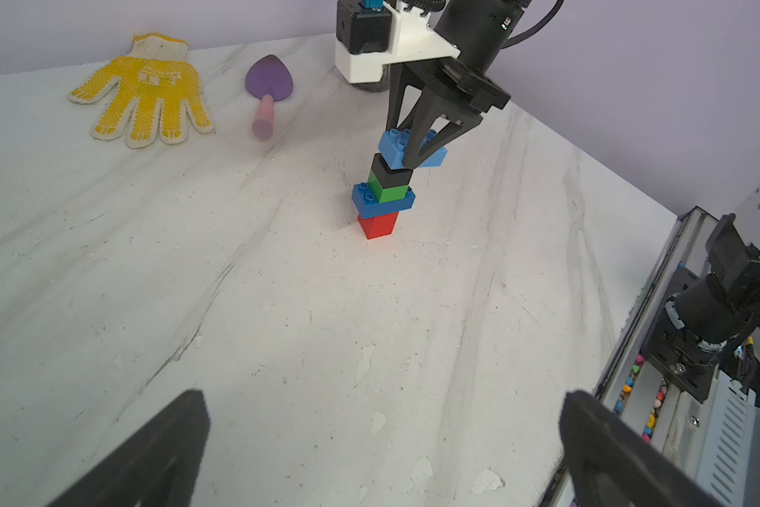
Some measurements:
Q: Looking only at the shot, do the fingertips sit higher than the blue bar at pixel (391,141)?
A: No.
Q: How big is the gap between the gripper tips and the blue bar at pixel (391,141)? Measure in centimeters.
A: About 27.6 cm.
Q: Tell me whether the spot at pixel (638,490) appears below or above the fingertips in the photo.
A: Below.
